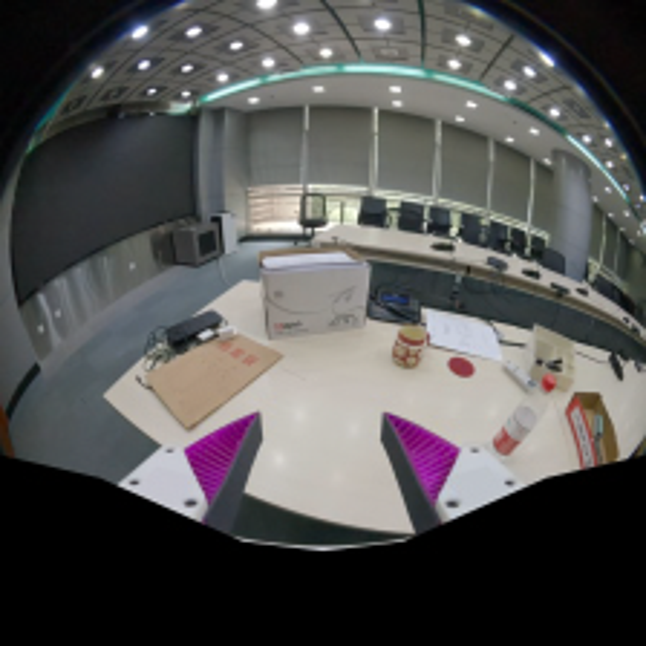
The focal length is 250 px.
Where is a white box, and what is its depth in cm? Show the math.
Position in the image: (312, 289)
Edge pixels: (262, 298), (369, 288)
Apparent size = √((369 − 262)² + (298 − 288)²) = 107 px
Real size ≈ 31.6 cm
Depth = focal length × real size / apparent size = 250 × 31.6 / 107 = 73.8 cm
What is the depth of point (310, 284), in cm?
69.8
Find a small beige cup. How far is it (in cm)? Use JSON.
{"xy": [410, 347], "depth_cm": 62.8}
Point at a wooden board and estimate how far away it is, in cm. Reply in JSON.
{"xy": [211, 376], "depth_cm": 60.1}
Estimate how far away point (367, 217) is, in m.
4.33
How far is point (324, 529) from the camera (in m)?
0.91
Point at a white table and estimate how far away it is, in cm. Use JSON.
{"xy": [318, 390], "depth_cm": 58.5}
